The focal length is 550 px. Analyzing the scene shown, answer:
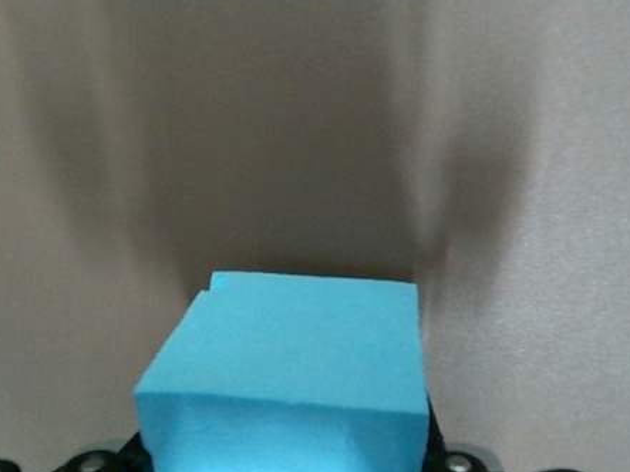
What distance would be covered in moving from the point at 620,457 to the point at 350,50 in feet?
0.49

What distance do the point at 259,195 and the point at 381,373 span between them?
6.9 centimetres

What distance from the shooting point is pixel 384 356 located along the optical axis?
0.409 ft

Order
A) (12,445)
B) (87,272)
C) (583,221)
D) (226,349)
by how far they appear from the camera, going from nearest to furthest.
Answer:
1. (226,349)
2. (583,221)
3. (87,272)
4. (12,445)

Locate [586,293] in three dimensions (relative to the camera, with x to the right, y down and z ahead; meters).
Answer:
(0.078, 0.016, 0.154)

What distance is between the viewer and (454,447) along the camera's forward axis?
179mm

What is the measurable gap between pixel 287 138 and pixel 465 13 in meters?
0.06

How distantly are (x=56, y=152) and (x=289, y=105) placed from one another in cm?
7.8

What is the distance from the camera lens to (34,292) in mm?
196

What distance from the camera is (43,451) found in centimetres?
22.3

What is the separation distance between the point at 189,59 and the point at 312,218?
0.06 metres

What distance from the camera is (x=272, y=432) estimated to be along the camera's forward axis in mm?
114

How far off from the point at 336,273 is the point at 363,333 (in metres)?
0.04

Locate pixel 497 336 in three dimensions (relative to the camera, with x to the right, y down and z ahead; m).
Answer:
(0.055, 0.030, 0.165)

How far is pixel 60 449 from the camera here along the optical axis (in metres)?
0.22

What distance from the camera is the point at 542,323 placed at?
0.16 metres

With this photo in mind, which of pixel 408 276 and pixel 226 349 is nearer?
pixel 226 349

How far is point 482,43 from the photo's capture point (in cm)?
13.7

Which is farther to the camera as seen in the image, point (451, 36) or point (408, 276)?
point (408, 276)

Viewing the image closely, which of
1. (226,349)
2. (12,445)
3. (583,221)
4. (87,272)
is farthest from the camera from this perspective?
(12,445)

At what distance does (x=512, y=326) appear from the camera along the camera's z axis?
163mm

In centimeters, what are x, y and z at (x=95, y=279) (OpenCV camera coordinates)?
(-7.3, 1.5, 18.8)
